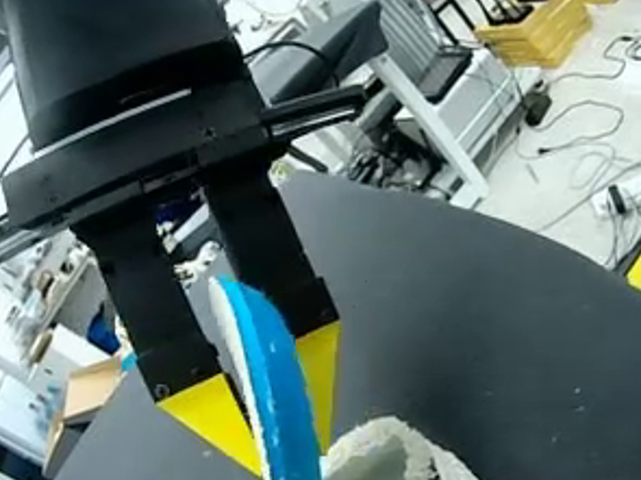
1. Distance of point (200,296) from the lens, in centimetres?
53.7 cm
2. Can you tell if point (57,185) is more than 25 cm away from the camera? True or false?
False
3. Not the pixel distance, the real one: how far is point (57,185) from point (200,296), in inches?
17.3 in
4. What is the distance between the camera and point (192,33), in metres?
0.115 m
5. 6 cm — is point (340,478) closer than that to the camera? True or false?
False
